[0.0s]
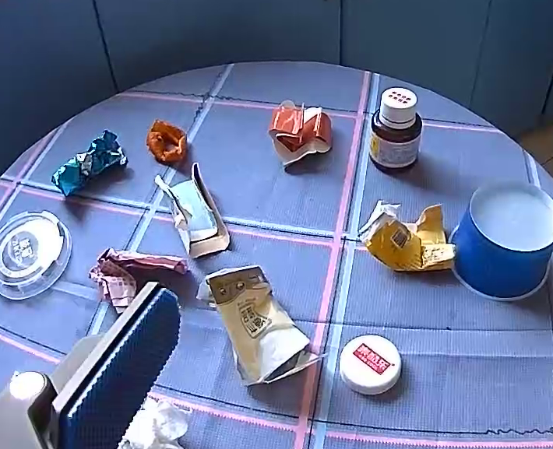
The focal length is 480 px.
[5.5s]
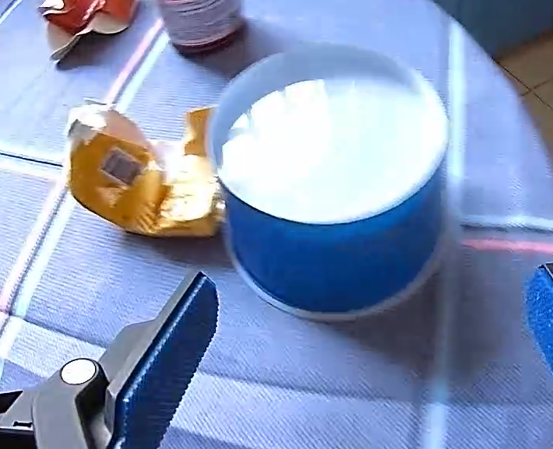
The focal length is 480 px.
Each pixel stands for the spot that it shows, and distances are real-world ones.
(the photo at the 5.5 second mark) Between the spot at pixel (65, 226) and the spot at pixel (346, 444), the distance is 6 inches.
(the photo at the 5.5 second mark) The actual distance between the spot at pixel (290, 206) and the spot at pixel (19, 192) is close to 6 inches.
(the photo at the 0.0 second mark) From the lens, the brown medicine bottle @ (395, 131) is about 15 inches away.
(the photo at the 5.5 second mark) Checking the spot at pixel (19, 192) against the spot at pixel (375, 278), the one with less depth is the spot at pixel (375, 278).
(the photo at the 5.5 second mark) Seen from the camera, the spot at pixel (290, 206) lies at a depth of 5 inches.
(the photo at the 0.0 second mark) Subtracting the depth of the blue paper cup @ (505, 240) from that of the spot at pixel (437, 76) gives 25 inches.
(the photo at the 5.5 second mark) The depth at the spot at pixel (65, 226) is 8 inches.
